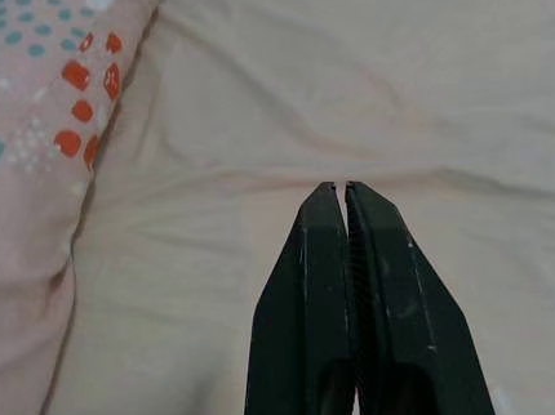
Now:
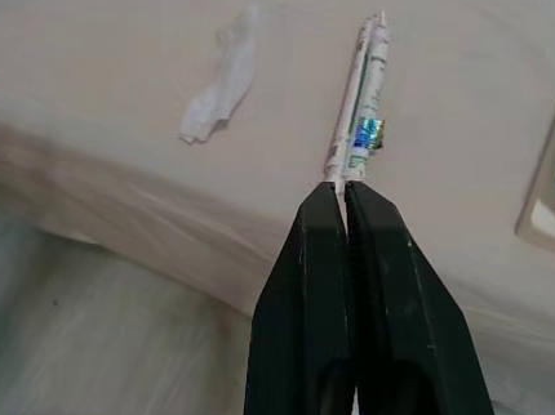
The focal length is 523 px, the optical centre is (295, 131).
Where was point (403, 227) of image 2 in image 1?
on the gripper
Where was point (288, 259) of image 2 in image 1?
on the gripper
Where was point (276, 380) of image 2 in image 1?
on the gripper
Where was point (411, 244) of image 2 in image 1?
on the gripper
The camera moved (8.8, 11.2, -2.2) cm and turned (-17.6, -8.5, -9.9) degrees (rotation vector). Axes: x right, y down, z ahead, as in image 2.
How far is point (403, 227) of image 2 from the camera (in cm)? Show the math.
Match in image 1: it moves with the camera, so can't triangulate
Estimated depth ≈ 8.4 cm
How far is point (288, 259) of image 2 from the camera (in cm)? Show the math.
Match in image 1: it moves with the camera, so can't triangulate
Estimated depth ≈ 8.3 cm
